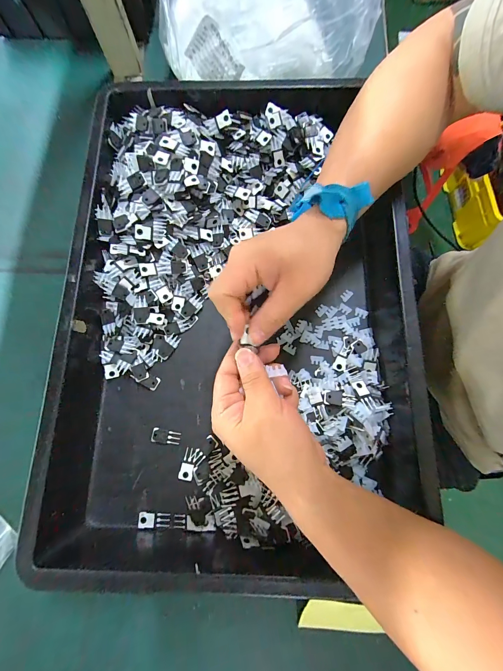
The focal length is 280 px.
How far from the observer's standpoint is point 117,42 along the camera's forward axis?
16.75 inches

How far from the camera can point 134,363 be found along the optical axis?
33.2 centimetres

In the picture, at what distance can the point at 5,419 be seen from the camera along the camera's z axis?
34.7cm

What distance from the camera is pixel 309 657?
12.40 inches

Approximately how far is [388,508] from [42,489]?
0.31m

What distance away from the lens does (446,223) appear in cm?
118.2

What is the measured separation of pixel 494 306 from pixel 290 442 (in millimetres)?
239

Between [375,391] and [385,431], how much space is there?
43 millimetres

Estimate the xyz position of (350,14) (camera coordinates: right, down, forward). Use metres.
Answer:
(0.109, -0.352, 0.302)

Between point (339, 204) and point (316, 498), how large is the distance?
22.7 centimetres

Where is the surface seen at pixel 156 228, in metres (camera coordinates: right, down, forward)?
(-0.112, -0.126, 0.326)

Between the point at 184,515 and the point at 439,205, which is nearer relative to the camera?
the point at 184,515

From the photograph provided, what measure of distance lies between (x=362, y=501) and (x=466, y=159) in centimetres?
108.0

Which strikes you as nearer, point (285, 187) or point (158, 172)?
point (158, 172)

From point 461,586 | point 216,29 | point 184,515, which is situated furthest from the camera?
point 216,29

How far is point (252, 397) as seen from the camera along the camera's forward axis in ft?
0.69

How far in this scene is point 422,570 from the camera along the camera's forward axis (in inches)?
7.13

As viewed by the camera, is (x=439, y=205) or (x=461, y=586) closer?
(x=461, y=586)

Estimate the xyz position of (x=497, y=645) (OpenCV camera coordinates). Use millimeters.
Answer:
(145, 183, 162)

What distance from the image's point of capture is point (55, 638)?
0.995 ft

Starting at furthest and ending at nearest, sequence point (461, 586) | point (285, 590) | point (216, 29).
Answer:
point (216, 29) → point (285, 590) → point (461, 586)

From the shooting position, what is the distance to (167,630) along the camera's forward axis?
0.32 meters

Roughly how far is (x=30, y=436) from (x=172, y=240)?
301mm
